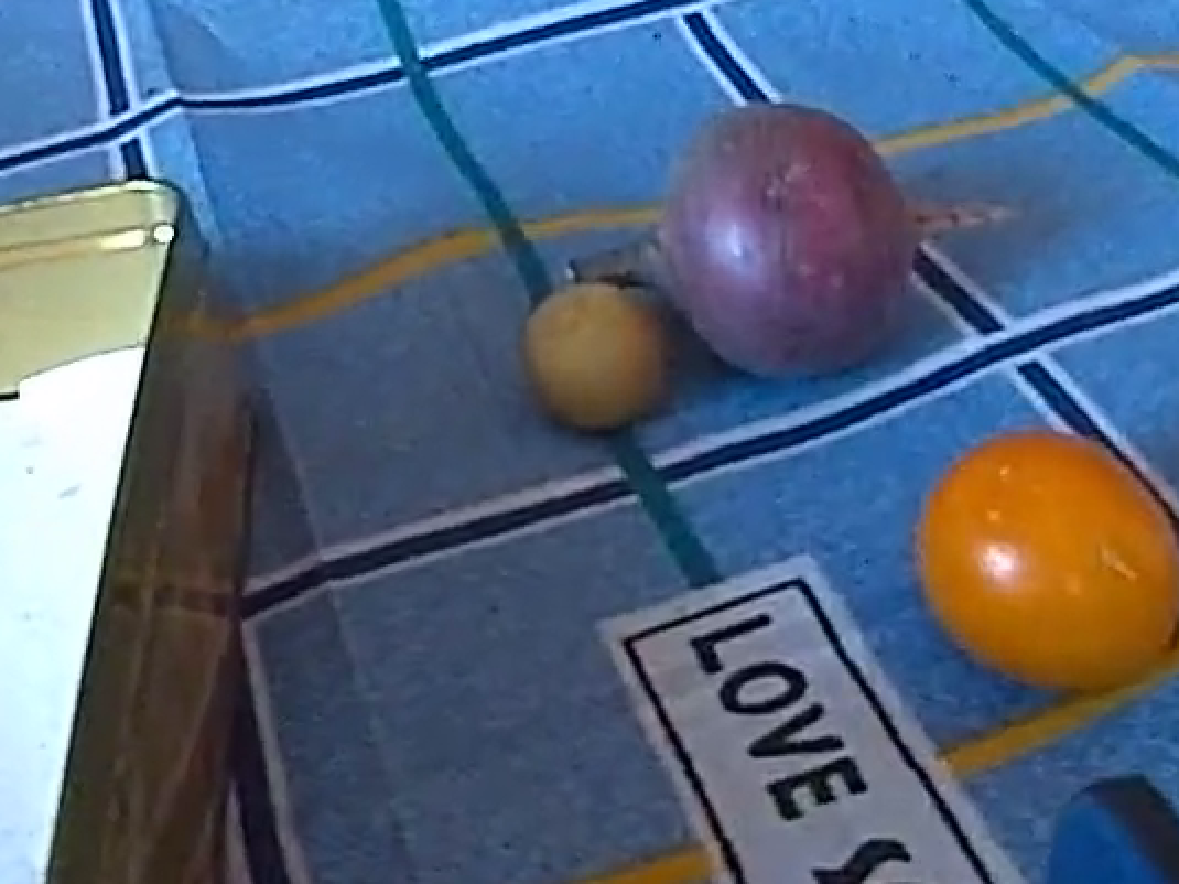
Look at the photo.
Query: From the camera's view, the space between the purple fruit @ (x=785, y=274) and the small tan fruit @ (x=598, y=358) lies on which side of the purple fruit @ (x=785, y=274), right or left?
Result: left
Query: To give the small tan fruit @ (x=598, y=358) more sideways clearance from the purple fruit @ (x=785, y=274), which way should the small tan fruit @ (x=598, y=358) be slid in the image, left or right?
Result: left
